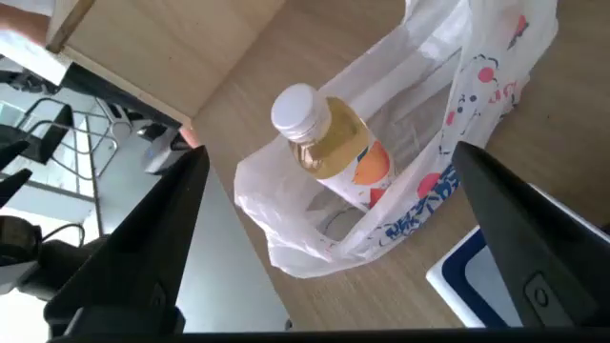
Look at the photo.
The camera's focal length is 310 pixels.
Which of the spot at x=372, y=176 and the spot at x=451, y=204 is at the greater distance from the camera? Tell me briefly.
Looks like the spot at x=451, y=204.
Which of the spot at x=240, y=26 and the spot at x=46, y=292 is at the greater distance from the camera? Tell me briefly.
Looks like the spot at x=240, y=26.
Which of the spot at x=363, y=50 and the spot at x=218, y=328 is at the greater distance from the camera? Tell me briefly.
Looks like the spot at x=218, y=328.
Compute the depth of the spot at x=164, y=99 in camera coordinates. I need it in cm. Tell me briefly.
Close to 63 centimeters.
How far is the spot at x=363, y=50 located from the spot at x=372, y=176? I need it in cm. Answer in a sentence.
They're about 29 centimeters apart.
